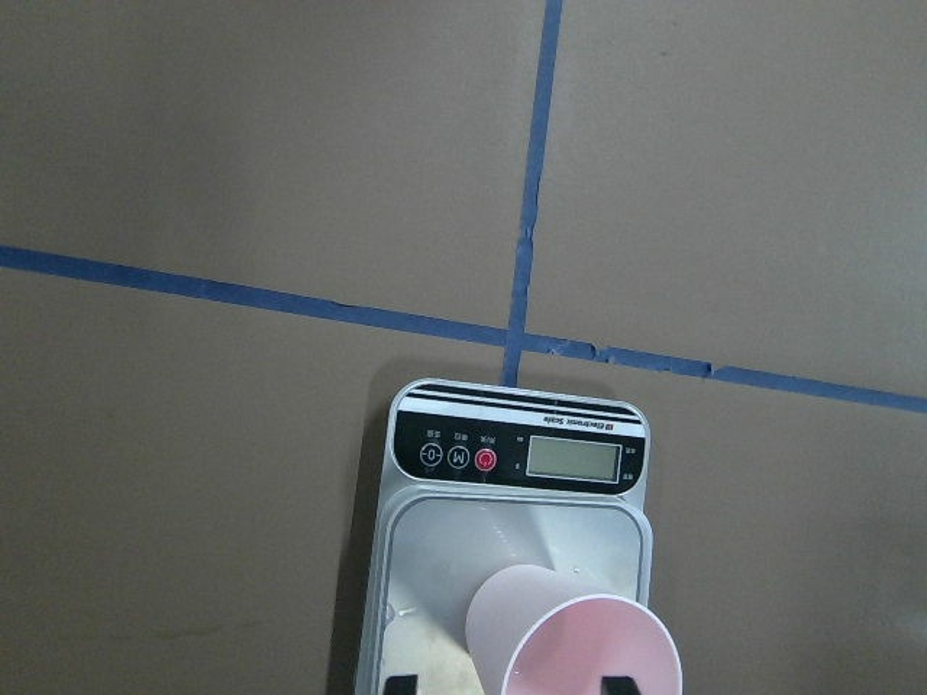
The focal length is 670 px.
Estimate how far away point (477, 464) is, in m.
0.352
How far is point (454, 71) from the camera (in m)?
0.375
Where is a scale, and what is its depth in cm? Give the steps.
Location: (503, 477)
Endpoints: (376, 534), (649, 567)
Size in pixels = sqrt((649 - 376)^2 + (567 - 534)^2) = 275 px
Real size ≈ 14.8 cm
Distance = focal length * real size / size in pixels = 670 * 14.8 / 275 = 36.1 cm
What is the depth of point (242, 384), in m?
0.343
